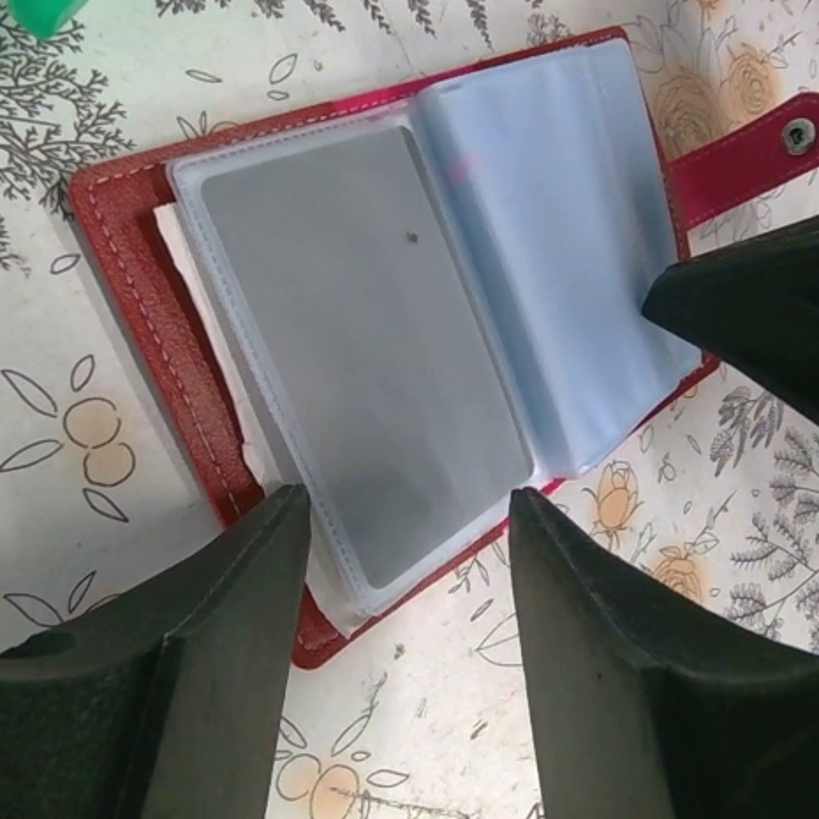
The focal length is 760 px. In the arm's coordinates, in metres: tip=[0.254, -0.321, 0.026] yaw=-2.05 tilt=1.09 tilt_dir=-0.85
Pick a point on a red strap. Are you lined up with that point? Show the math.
Red strap: pixel (737, 168)
Spot straight below the gripper: (381, 498)
Error right in the image ≈ 0.104 m
Error up in the image ≈ 0.090 m
Image right, in the arm's axes = (cos(yaw), sin(yaw)) = (cos(-2.05), sin(-2.05)) = (-0.461, -0.887)
Image up, in the arm's axes = (-sin(yaw), cos(yaw)) = (0.887, -0.461)
Move = error right · image right + error up · image up = 0.104 · (-0.461, -0.887) + 0.090 · (0.887, -0.461) = (0.032, -0.134) m
New position = tip + move = (0.254, -0.321) + (0.032, -0.134) = (0.286, -0.455) m
Distance to move = √(0.032² + (-0.134)²) = 0.138 m
Lined up (within 0.02 m)? 0.138 ≥ 0.02, so no
